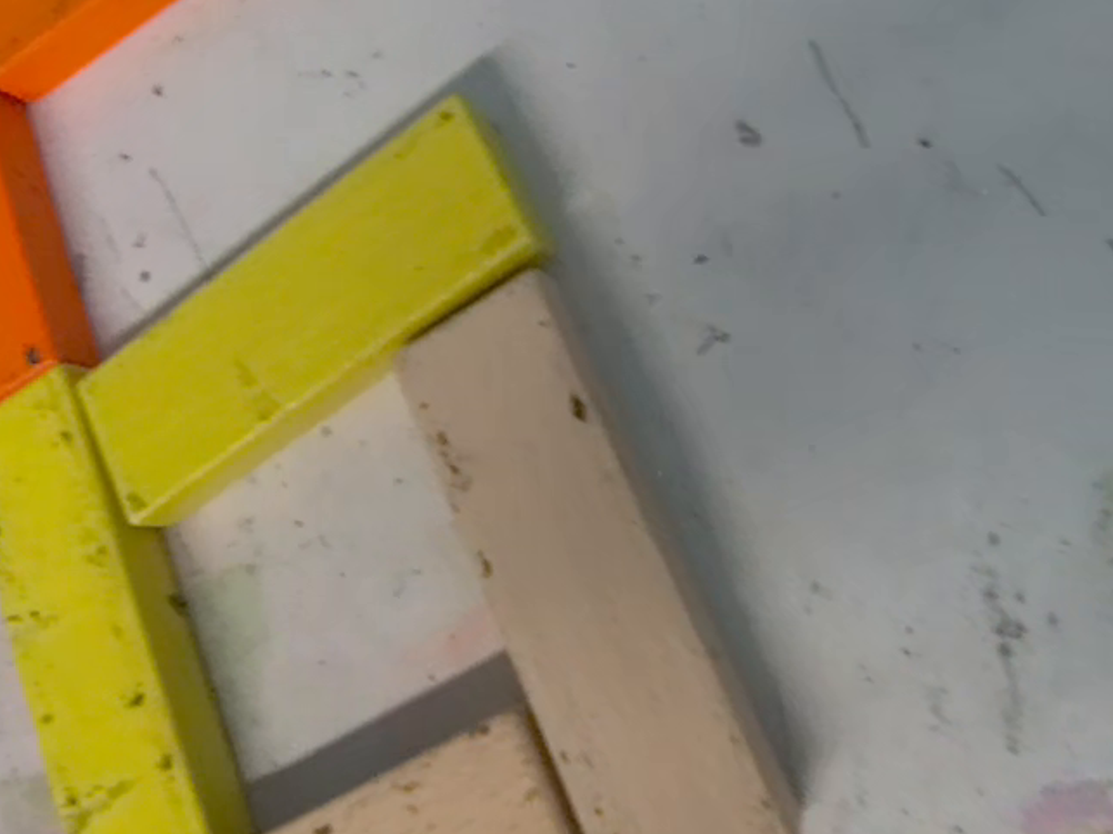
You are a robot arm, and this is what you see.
A gripper closing on the yellow block near <288, 329> needs an opening of about 1.2 inches.
The true length of the yellow block near <288, 329>, not its pixel size, is 3.5 inches.
